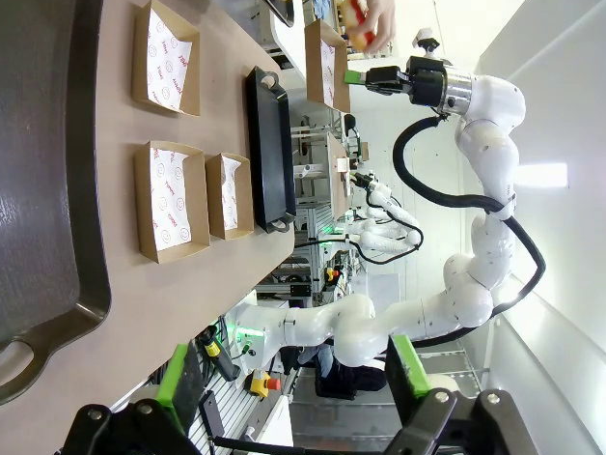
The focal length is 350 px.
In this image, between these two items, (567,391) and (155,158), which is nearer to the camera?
(155,158)

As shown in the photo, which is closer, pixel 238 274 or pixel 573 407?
pixel 238 274

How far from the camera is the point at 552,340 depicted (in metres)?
2.298

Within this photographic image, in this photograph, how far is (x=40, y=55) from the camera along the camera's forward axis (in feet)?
0.734

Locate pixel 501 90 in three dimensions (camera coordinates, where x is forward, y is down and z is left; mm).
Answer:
(529, -249, -359)

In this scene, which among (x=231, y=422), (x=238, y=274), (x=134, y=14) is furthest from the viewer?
(x=231, y=422)

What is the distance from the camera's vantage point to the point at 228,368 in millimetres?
832

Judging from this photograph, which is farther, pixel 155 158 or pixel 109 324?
pixel 155 158

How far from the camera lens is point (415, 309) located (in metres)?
0.828

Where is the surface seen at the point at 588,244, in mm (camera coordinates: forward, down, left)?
(1908, 117, -2044)

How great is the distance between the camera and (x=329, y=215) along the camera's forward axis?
3.031 metres

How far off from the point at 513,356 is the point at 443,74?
139.52 inches

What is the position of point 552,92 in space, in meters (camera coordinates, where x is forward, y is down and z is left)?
(2.244, -1.139, -2.092)

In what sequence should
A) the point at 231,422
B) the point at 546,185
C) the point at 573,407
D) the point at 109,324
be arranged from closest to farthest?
the point at 109,324 → the point at 231,422 → the point at 573,407 → the point at 546,185

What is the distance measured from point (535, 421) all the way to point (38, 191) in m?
3.575

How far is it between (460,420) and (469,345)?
5128 millimetres

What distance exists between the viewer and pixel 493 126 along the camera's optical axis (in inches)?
21.57

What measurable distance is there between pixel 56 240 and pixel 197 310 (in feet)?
0.925

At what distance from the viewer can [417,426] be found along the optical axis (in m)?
0.079

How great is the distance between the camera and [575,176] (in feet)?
6.773

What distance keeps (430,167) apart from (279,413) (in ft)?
13.547

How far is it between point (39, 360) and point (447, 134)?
4909 mm

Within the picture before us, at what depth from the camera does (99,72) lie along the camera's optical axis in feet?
1.017
